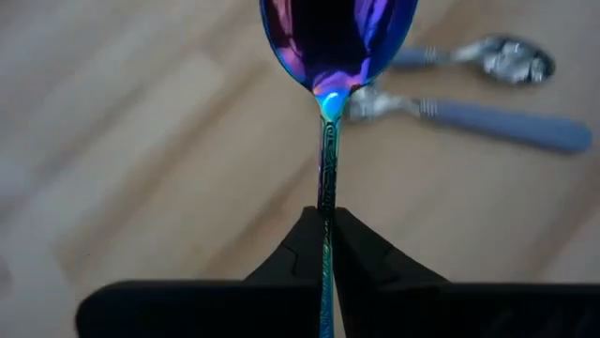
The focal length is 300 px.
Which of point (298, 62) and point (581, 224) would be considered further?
point (581, 224)

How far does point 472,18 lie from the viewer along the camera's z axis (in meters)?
0.21

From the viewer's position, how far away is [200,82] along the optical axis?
0.22 m

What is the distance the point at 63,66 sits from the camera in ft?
0.80

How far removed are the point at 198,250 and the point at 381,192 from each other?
0.12 metres

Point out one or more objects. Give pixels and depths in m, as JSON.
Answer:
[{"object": "iridescent purple-blue spoon", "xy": [330, 56], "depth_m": 0.089}]

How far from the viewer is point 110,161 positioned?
21.1cm

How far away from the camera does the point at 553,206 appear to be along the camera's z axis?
0.560 feet

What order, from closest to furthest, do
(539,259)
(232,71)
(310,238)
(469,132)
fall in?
(310,238)
(539,259)
(469,132)
(232,71)

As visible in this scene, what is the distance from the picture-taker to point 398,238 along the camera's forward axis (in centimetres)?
17.5

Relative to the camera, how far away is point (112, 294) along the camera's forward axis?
3.4 cm

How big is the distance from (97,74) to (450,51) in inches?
10.44

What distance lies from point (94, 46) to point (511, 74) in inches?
12.26

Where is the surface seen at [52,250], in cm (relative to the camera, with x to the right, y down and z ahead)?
(-16.3, 5.2, 19.7)

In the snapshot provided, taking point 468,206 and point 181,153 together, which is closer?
point 468,206

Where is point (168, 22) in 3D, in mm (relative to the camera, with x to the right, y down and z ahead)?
(-108, -121, 244)

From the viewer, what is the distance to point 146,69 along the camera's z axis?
232mm

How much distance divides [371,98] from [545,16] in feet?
0.45
